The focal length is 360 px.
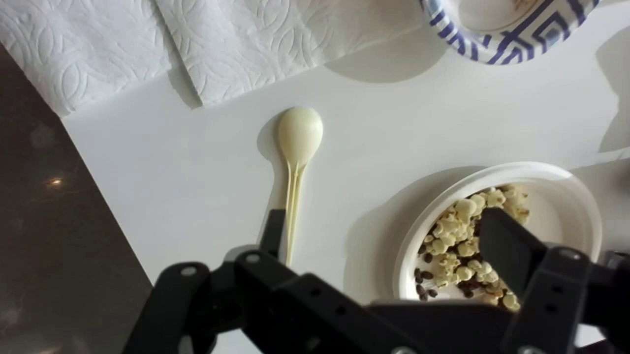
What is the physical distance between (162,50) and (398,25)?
0.179 metres

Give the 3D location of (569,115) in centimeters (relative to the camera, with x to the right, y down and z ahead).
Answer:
(23.2, -5.8, 33.2)

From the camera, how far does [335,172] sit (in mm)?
322

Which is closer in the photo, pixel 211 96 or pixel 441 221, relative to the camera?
pixel 211 96

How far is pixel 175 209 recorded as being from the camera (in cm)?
31.3

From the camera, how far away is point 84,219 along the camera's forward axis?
110.0cm

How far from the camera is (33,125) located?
3.283 ft

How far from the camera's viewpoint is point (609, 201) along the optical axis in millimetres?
375

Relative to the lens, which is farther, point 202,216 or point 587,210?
point 587,210

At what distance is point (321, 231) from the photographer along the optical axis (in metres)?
0.342

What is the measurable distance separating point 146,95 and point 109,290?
114.8 cm

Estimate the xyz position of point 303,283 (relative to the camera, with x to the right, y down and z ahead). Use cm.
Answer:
(-0.4, 2.8, 9.5)

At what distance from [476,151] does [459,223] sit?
68 millimetres

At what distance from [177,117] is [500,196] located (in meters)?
0.287

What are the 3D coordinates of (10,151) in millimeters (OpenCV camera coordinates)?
(-860, -78, 1012)

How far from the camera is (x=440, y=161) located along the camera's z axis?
0.333 m

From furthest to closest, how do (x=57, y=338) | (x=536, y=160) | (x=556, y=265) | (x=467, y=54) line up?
(x=57, y=338) > (x=536, y=160) > (x=467, y=54) > (x=556, y=265)

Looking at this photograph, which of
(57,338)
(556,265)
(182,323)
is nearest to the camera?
(182,323)

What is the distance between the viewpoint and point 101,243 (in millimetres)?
1130

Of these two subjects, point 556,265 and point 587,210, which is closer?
point 556,265

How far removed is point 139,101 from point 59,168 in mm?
979

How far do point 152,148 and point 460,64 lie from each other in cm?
26.3

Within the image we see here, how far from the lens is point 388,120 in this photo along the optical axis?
1.020 feet
